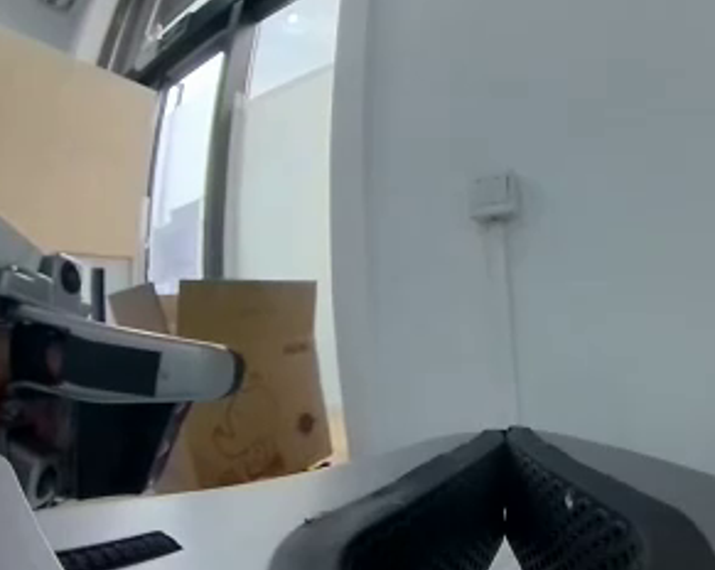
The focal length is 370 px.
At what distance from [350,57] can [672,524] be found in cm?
98.3

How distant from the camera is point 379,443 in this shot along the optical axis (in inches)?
30.36

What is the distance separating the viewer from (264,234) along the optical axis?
1.538m

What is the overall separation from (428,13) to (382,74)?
7.01 inches

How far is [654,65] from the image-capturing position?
0.429 metres

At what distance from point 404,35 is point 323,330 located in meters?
0.834

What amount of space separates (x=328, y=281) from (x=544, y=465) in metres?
1.231

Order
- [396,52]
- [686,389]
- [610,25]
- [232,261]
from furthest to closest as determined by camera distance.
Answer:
[232,261], [396,52], [610,25], [686,389]

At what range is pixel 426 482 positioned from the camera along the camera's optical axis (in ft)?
0.275

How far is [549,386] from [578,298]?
162mm

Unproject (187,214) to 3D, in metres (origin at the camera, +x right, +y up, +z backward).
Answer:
(-0.845, 0.325, -1.889)

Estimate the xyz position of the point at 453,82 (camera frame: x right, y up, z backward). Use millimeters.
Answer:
(170, 411, -674)

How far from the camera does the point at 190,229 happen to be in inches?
73.21

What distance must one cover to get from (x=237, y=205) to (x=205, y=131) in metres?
0.516

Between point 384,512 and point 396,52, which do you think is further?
point 396,52

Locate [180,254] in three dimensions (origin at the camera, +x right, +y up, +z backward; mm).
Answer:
(-882, 139, -1916)

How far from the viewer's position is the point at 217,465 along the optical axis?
69.4cm

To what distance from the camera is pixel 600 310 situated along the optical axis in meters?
0.506

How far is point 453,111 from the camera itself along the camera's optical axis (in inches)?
26.50

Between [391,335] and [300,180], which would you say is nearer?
[391,335]

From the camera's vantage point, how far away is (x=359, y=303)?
0.787 m

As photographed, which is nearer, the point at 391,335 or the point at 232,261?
the point at 391,335

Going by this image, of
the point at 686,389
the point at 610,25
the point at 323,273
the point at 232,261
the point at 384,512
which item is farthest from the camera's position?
the point at 232,261
